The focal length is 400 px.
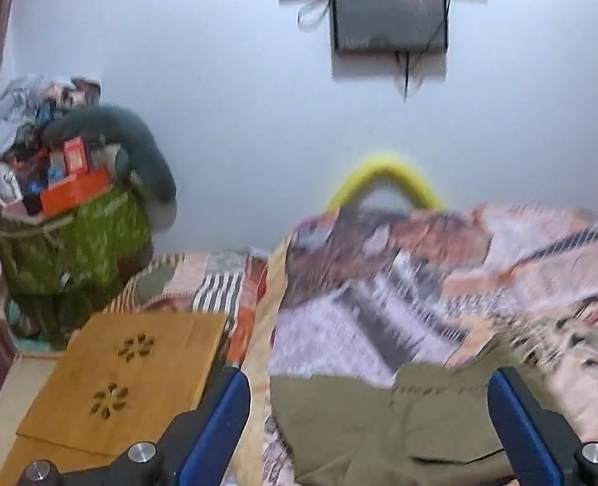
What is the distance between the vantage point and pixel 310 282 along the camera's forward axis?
702 millimetres

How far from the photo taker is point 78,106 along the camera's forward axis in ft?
4.218

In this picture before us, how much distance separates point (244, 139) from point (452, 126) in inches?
31.10

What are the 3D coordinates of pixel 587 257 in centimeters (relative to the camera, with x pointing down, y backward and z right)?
(1.8, -58.1, 52.2)

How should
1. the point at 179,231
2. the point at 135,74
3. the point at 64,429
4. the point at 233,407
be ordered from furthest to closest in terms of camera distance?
the point at 179,231, the point at 135,74, the point at 64,429, the point at 233,407

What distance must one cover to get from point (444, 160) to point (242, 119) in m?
0.792

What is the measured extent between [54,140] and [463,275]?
146.8cm

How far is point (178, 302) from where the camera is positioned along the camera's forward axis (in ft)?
2.783

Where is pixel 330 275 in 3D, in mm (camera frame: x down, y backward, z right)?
(57, -699, 56)

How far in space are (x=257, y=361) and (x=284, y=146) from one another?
103.1 cm

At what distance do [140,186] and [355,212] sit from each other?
1.027m

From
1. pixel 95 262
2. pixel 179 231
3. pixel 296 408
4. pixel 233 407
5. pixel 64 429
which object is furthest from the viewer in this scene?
pixel 179 231

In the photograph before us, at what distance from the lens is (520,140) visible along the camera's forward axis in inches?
53.19

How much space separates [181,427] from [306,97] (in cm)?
142.6

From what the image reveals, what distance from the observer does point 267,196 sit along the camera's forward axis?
156.7 cm

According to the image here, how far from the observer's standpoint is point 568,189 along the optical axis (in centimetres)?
140.2

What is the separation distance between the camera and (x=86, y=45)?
1369 mm

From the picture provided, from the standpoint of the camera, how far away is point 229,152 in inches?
59.45

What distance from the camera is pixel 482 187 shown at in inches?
57.24

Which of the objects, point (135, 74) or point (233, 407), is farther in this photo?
point (135, 74)

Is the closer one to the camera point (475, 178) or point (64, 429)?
point (64, 429)

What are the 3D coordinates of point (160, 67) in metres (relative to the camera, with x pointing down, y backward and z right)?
(-0.693, -1.392, -0.573)

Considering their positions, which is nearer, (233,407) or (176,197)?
(233,407)
